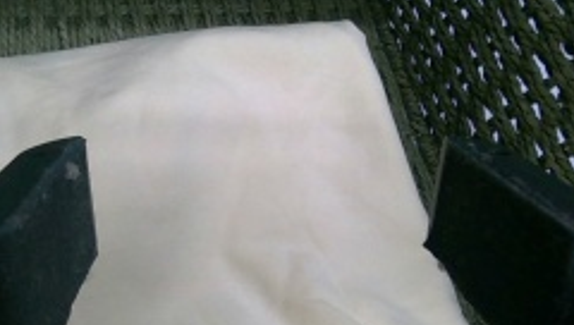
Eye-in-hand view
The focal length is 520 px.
Q1. How do the point at 63,58 and the point at 185,261 compare, which is closer to the camera? Return JSON.
A1. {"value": "point at 185,261"}

Q2. Which object lies further away from the lens, the point at 429,180 or the point at 185,149? Return JSON.
A2. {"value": "point at 429,180"}

Q3. How far does the green basket at pixel 553,75 lie from the point of view of this shot in m? Return JSON.
A3. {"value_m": 0.198}

Q4. How far away from the viewer does the point at 171,51 sit in m? Return JSON.
A4. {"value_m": 0.192}

Q5. Which is more close to camera, the point at 292,130 or the point at 453,187? Return JSON.
A5. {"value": "point at 453,187"}

Q6. Estimate the true distance between the green basket at pixel 553,75 and the point at 185,261. [m] Return JSON.
A6. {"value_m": 0.146}

